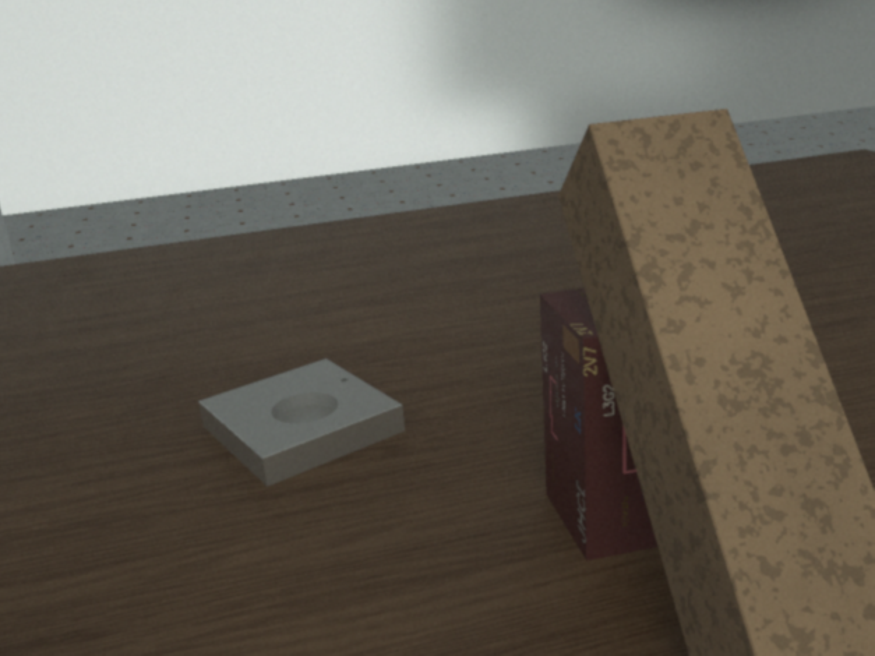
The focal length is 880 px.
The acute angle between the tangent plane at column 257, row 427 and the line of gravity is 90°.
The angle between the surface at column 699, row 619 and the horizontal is 90°.
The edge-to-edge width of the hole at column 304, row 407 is 3.5cm.
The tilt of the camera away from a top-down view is 68°.
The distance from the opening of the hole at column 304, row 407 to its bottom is 0.7cm.
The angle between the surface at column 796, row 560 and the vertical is 44°.
